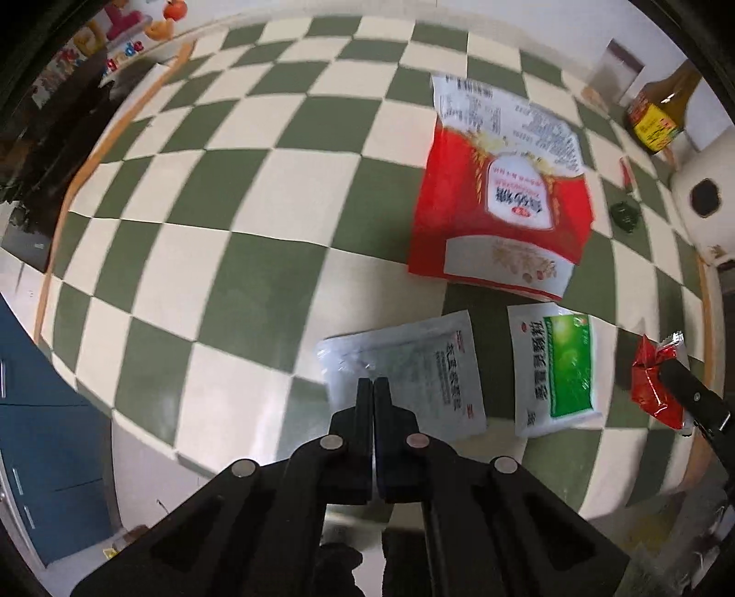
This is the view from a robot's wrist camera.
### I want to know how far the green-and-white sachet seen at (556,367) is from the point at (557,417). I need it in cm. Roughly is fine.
Roughly 3 centimeters

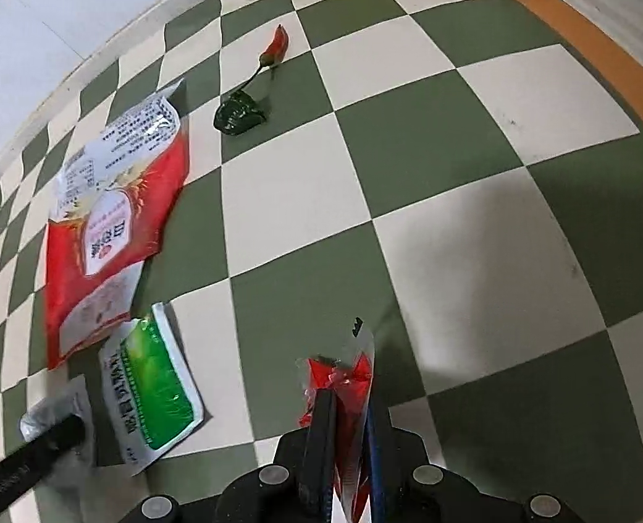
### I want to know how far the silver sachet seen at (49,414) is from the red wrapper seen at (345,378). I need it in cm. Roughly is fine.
Roughly 23 centimeters

